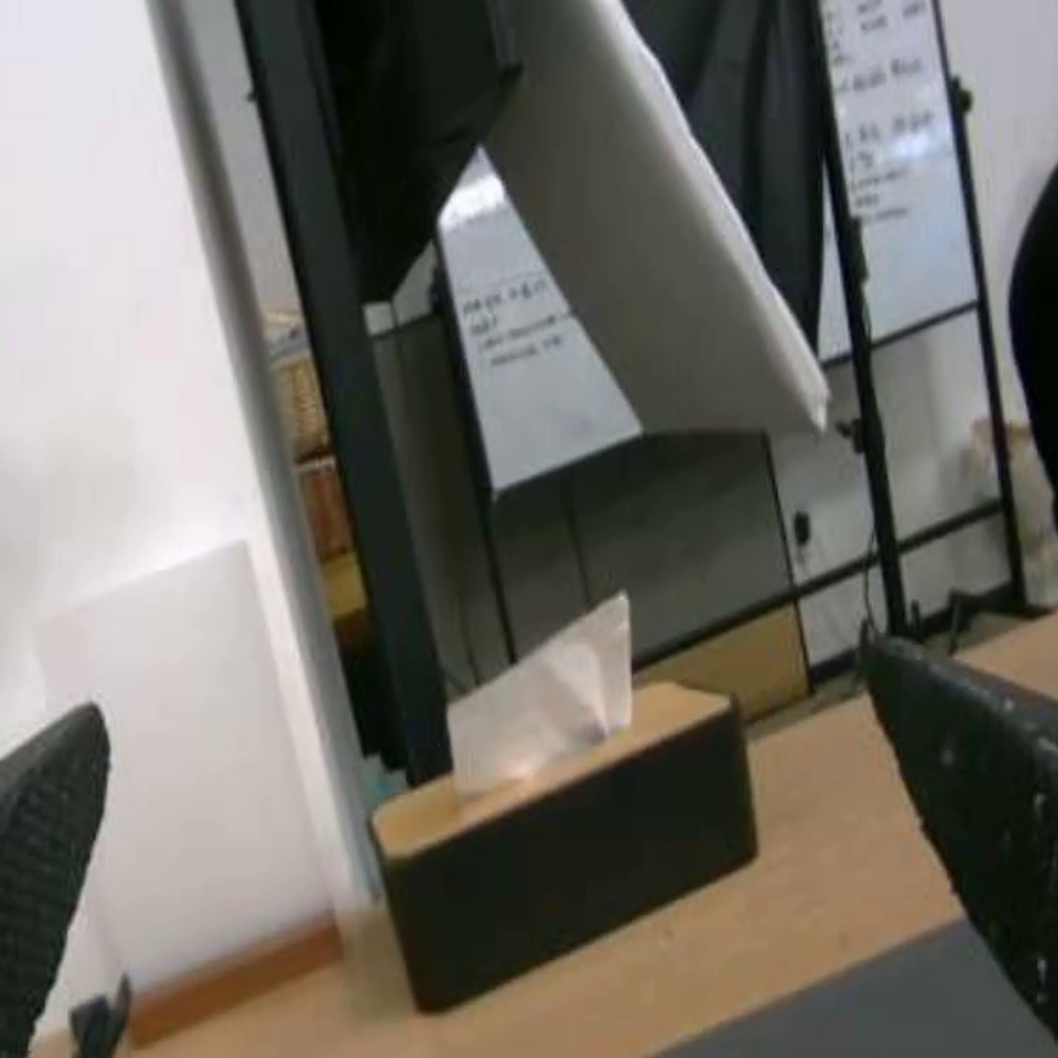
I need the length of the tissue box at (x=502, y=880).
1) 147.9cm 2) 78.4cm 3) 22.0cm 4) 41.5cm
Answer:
3)
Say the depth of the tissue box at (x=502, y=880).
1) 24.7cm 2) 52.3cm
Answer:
2)
